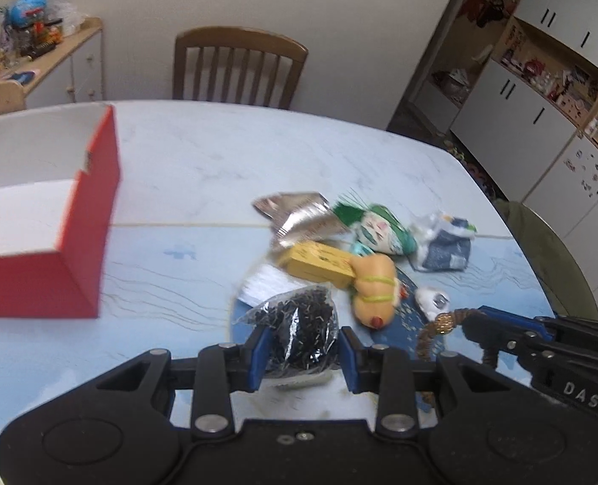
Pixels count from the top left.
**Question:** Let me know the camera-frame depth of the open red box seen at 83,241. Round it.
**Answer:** 22cm

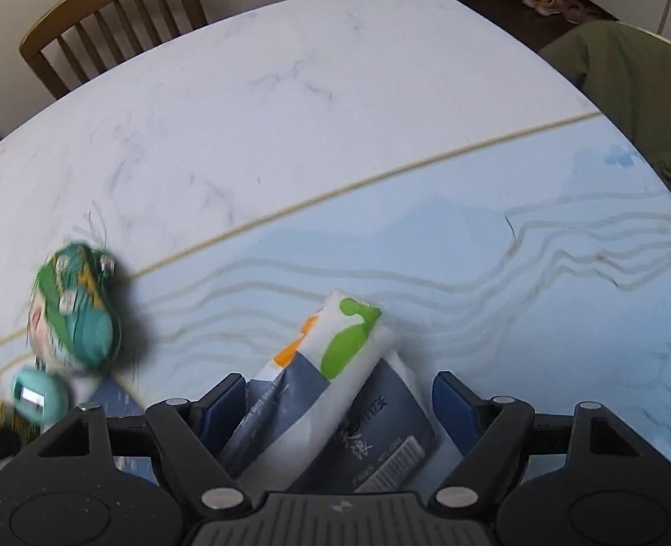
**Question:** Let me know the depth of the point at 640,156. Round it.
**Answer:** 20cm

